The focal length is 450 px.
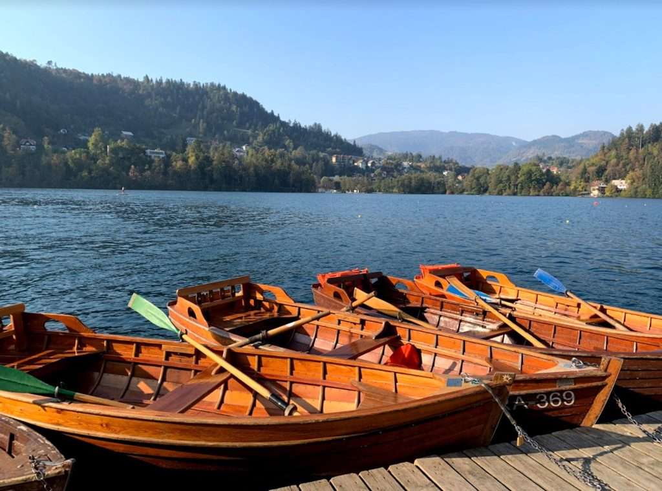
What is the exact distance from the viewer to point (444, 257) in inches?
1607

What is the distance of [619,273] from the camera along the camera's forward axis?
33781mm

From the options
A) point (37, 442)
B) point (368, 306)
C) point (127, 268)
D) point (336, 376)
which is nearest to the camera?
point (37, 442)

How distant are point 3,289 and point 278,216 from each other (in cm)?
5461

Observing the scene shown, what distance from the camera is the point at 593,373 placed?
8.26 metres

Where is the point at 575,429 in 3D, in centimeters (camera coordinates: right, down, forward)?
(462, 347, 857)

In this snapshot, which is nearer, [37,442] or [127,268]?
[37,442]

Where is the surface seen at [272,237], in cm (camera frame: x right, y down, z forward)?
(-656, -87, 5088)

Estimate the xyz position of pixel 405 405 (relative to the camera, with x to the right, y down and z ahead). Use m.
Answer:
(1.16, 2.50, 7.10)

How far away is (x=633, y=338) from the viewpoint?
12.1 metres

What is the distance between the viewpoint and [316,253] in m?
41.3

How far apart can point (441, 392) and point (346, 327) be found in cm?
552

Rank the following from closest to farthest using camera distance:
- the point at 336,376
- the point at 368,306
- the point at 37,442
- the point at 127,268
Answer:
the point at 37,442 < the point at 336,376 < the point at 368,306 < the point at 127,268

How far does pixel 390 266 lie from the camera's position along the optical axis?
3603 cm

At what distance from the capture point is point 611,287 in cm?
2956

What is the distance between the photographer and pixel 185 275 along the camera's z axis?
3034 cm

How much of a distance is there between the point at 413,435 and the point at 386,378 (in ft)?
4.89

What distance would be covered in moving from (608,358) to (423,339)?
4.22 meters

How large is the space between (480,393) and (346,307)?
252 inches

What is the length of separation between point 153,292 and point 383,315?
642 inches

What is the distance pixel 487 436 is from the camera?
7.88 m

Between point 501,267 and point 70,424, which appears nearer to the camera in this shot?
point 70,424
